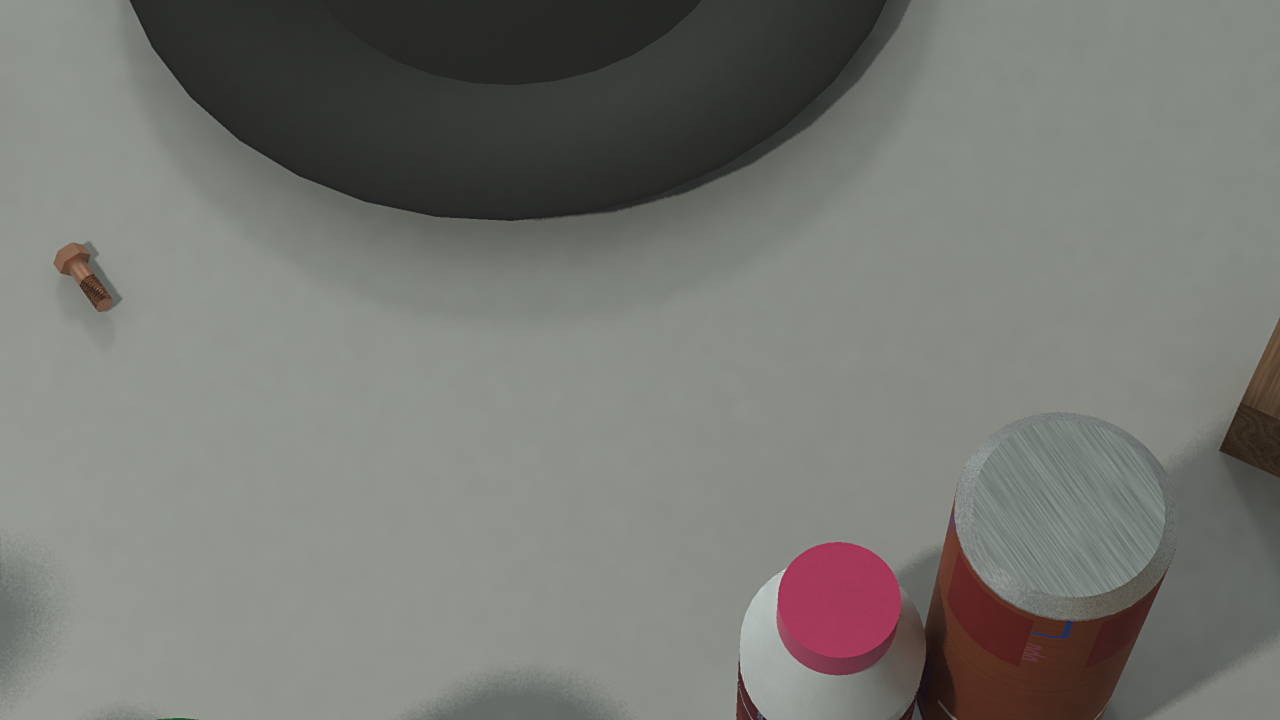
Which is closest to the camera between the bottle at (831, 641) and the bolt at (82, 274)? The bottle.
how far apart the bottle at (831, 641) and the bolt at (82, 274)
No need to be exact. 28 centimetres.
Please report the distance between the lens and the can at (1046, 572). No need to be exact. 62 centimetres.
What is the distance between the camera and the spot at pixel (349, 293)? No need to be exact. 80 centimetres.
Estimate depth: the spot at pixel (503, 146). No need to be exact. 81 centimetres.
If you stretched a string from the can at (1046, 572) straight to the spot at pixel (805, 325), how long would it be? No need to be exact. 19 centimetres.
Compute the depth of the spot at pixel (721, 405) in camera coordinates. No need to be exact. 78 centimetres.
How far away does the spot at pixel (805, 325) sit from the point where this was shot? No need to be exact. 80 centimetres.
